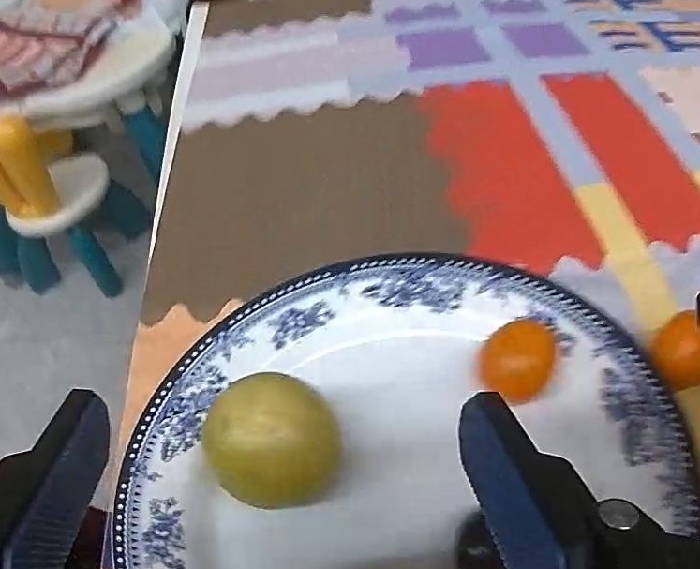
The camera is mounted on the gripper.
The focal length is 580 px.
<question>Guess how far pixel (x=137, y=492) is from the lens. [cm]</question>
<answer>I'd say 19.5 centimetres.</answer>
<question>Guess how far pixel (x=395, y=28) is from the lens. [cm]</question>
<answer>I'd say 45.2 centimetres.</answer>
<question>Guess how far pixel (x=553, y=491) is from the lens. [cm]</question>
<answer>I'd say 8.3 centimetres.</answer>
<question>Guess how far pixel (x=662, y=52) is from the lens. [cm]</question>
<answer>I'd say 40.0 centimetres.</answer>
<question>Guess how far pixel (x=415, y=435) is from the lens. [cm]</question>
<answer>I'd say 21.6 centimetres.</answer>
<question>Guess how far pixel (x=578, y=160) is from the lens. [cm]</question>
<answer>I'd say 31.8 centimetres.</answer>
